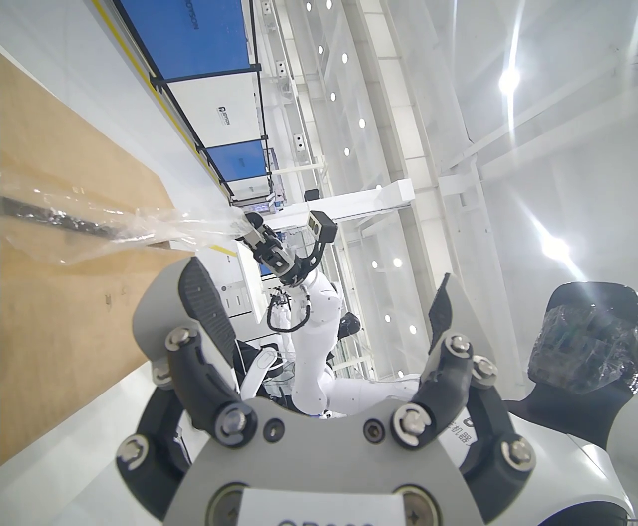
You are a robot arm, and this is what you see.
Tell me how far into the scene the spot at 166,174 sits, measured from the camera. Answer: 2.44 meters
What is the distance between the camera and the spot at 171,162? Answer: 2.64 meters
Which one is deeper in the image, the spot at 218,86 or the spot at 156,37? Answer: The spot at 218,86
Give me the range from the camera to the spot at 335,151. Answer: 7.08 meters
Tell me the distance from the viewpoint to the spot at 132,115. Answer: 1.90 meters
